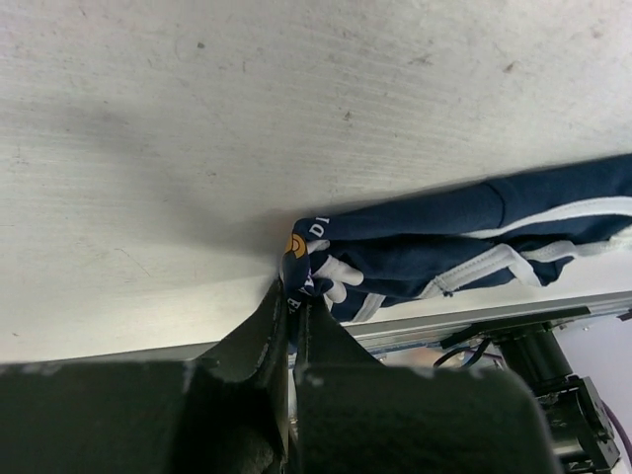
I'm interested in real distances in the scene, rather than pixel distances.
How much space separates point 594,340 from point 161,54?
802 millimetres

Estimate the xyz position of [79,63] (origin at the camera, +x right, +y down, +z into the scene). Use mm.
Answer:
(-40, -31, 66)

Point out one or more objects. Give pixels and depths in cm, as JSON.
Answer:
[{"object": "underwear", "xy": [444, 237], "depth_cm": 14.5}]

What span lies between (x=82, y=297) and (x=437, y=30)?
0.14 meters

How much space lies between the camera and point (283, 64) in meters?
0.08

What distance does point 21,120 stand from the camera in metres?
0.07

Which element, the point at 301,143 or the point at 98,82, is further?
the point at 301,143

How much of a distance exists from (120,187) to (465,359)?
444mm

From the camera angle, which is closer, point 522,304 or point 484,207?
point 484,207

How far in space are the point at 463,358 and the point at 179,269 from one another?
0.40 m

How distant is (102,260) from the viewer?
12.2 cm

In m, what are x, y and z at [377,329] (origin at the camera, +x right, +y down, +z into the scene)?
(0.048, 0.067, 0.295)

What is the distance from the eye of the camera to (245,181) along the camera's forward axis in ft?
0.34

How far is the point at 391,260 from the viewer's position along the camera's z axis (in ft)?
0.45

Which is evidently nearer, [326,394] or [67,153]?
[326,394]

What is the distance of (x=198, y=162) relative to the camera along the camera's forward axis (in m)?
0.09

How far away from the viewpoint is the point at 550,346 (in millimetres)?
419

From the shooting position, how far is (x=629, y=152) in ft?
0.47
